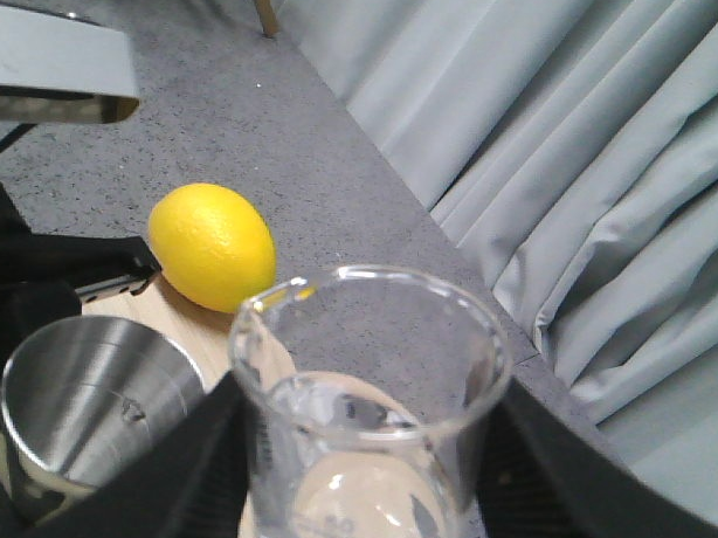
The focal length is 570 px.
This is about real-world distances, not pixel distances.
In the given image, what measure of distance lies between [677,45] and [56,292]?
521 mm

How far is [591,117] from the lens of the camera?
531 millimetres

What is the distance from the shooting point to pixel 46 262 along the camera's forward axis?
0.193 metres

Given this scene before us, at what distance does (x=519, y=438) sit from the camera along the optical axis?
3.45 inches

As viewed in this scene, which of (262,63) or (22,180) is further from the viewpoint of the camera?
(262,63)

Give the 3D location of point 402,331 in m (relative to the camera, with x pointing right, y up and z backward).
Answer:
(0.009, -0.013, -0.122)

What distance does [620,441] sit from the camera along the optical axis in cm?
57.2

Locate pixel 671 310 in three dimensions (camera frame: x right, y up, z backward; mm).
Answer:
(283, -37, -518)

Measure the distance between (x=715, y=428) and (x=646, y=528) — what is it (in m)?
0.552

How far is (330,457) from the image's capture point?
0.090m

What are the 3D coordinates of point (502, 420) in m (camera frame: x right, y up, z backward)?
(0.024, -0.025, -0.096)

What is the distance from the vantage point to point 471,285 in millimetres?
612

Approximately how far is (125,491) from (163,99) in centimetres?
49.8

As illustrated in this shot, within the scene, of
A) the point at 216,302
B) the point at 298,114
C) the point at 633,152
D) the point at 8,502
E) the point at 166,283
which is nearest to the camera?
the point at 8,502

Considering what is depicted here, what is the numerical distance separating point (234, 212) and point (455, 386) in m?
0.235

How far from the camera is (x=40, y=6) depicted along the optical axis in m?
0.504

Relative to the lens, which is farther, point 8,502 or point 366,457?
point 8,502

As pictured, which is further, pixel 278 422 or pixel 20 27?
pixel 20 27

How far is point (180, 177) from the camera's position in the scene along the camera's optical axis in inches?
17.93

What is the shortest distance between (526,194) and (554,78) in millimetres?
123

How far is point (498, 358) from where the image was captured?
102 mm

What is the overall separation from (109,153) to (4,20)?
30.8 cm

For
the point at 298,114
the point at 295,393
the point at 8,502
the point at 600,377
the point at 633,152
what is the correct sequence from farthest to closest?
the point at 298,114 > the point at 600,377 > the point at 633,152 > the point at 8,502 > the point at 295,393
